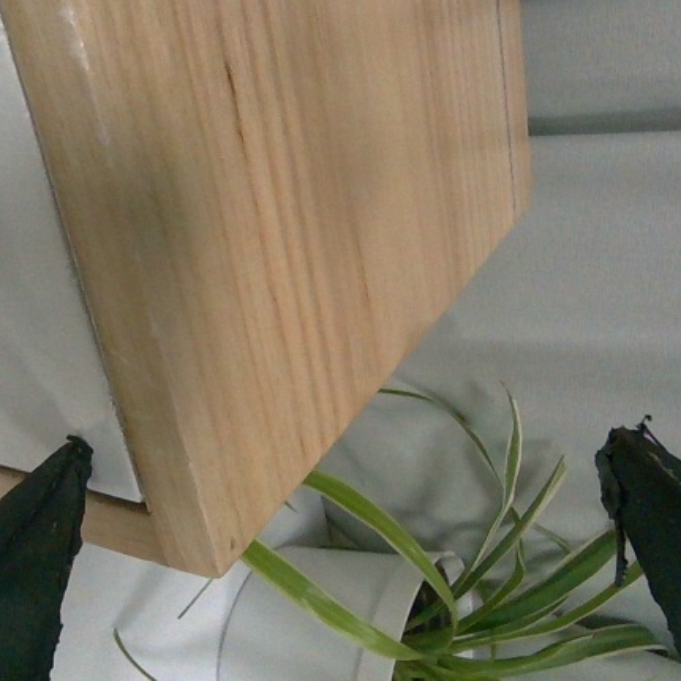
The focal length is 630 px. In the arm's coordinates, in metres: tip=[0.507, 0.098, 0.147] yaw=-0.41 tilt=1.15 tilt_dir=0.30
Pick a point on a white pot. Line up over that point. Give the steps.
White pot: pixel (427, 588)
Going straight down, the gripper lands at: (279, 447)
Offset right in the picture ≈ 0.321 m
Offset up in the picture ≈ -0.121 m
Picture right, in the arm's axes = (cos(yaw), sin(yaw)) = (cos(-0.41), sin(-0.41)) = (0.917, -0.399)
Picture up, in the arm's axes = (-sin(yaw), cos(yaw)) = (0.399, 0.917)
Move = offset right * picture right + offset up * picture up = 0.321 * (0.917, -0.399) + (-0.121) * (0.399, 0.917) = (0.246, -0.239) m
Target = tip + move = (0.507, 0.098) + (0.246, -0.239) = (0.753, -0.141) m
Length of the move = sqrt(0.246^2 + (-0.239)^2) = 0.343 m
Lined up to begin with (within 0.02 m)? 0.343 >= 0.02, so no
